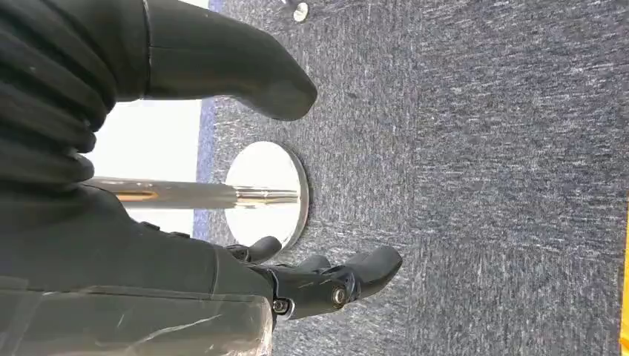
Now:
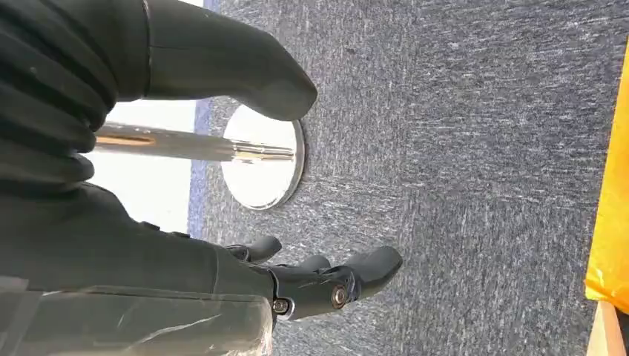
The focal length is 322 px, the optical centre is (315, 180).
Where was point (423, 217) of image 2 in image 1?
[435, 266]
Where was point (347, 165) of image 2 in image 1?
[353, 210]
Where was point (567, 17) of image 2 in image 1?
[570, 63]
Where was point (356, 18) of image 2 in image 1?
[356, 63]
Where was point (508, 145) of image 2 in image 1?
[521, 192]
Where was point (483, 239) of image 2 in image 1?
[502, 291]
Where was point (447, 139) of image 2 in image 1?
[456, 184]
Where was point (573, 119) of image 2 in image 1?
[588, 165]
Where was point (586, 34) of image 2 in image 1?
[592, 80]
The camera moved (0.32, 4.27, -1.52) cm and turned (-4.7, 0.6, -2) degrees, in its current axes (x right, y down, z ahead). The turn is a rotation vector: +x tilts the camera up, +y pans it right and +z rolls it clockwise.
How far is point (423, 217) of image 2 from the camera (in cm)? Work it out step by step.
Same point in image 1: (435, 266)
Lens distortion: small
Without the rotation = (435, 266) rotated by (4.7, -0.6, 2) degrees = (426, 242)
Disparity in y = 242 - 217 = 25 px
Pixels from centre = 242 - 180 = 62 px
Depth = (focal length × move down - pixels from centre × move ahead) / disparity = (322 × 4.27 - 62 × (-1.52)) / 25 = (1374.94 - (-94.24)) / 25 = 1469.18 / 25 = 58.8 cm
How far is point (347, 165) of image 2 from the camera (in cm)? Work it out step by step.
Same point in image 1: (353, 210)
Lens distortion: small
Without the rotation = (353, 210) rotated by (4.7, -0.6, 2) degrees = (349, 185)
Disparity in y = 185 - 165 = 20 px
Pixels from centre = 185 - 180 = 5 px
Depth = (focal length × move down - pixels from centre × move ahead) / disparity = (322 × 4.27 - 5 × (-1.52)) / 20 = (1374.94 - (-7.6)) / 20 = 1382.54 / 20 = 69.1 cm
